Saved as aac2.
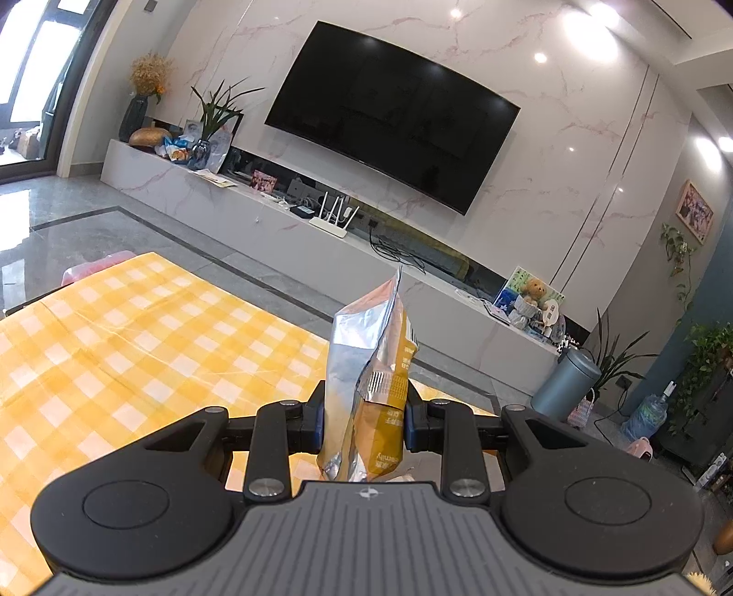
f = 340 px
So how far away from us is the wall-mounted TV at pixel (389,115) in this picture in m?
about 1.59 m
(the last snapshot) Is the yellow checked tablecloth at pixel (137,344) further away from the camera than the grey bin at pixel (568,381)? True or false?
false
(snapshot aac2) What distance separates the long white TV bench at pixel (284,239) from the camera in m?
about 1.72 m
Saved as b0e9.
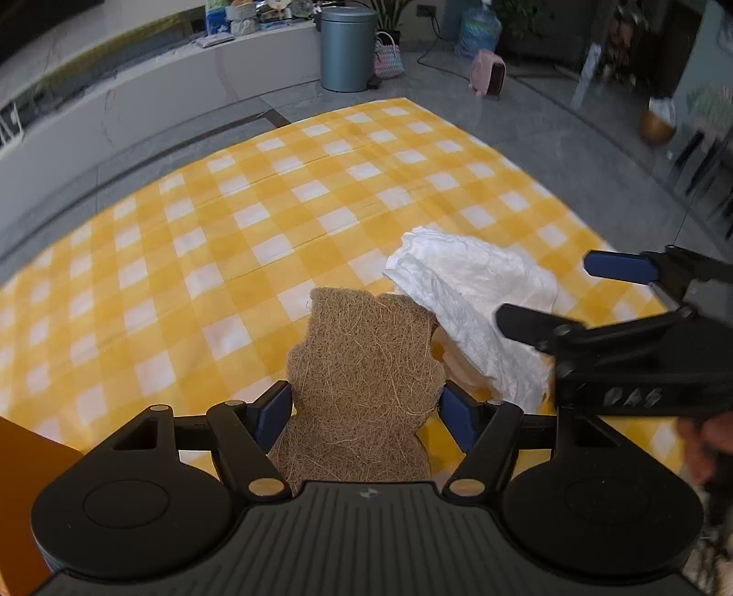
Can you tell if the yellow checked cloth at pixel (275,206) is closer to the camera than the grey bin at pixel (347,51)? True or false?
true
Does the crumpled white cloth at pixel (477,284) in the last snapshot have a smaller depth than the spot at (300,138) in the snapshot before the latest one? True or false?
true
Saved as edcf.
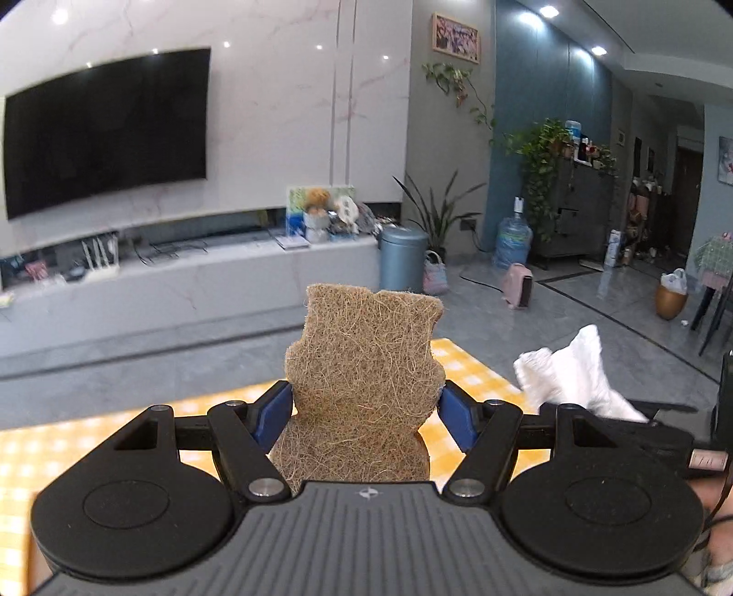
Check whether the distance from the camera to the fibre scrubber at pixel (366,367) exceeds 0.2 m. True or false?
false
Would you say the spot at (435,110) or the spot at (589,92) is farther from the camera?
the spot at (589,92)
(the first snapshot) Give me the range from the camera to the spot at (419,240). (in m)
about 1.93 m
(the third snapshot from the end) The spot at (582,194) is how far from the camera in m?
about 1.68 m
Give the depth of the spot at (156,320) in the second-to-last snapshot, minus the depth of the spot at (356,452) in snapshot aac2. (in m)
0.12 m
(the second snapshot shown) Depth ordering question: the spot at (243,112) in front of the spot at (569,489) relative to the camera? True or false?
false
